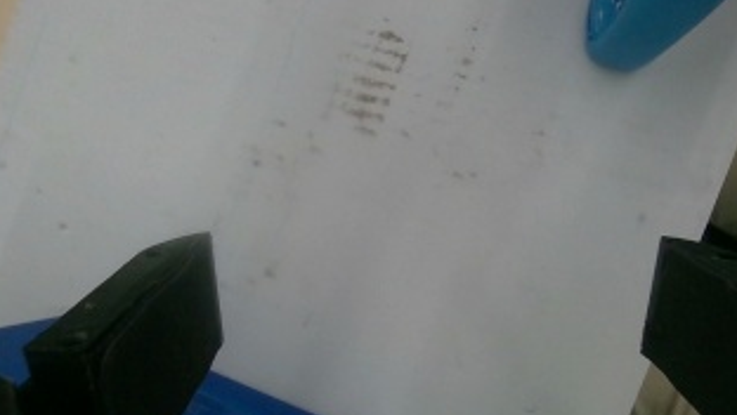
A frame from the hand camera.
Going straight from the surface at (209, 378) to the surface at (275, 97) covers 19.6 centimeters.
The surface at (553, 109) is at a depth of 33.7 centimeters.
In camera coordinates, the surface at (209, 378) has a depth of 34.0 centimeters.
The surface at (735, 38) has a depth from the camera of 32.6 centimeters.
Straight-line distance, the surface at (341, 20) to the surface at (343, 166): 10.1 centimeters.
The distance between the lens and the surface at (275, 97) is 35.7 centimeters.
The distance between the lens and the surface at (168, 67) is 36.6 centimeters.
